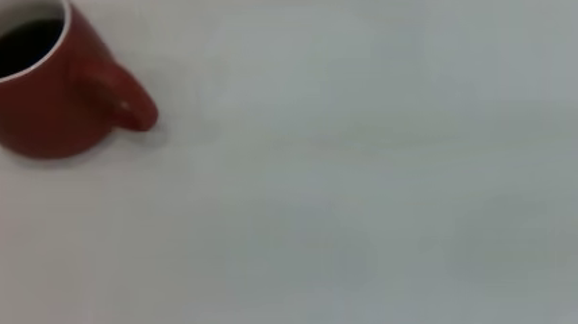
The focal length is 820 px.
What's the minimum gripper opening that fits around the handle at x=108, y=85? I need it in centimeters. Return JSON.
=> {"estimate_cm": 2.8}
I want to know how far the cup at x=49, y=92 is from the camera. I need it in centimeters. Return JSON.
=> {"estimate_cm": 51.0}
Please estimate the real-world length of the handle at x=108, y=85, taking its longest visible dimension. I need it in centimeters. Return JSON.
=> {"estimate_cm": 5.9}
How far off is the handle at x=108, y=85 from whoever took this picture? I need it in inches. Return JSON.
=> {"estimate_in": 20.4}
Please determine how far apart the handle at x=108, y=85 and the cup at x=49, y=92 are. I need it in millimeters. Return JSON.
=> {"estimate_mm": 35}
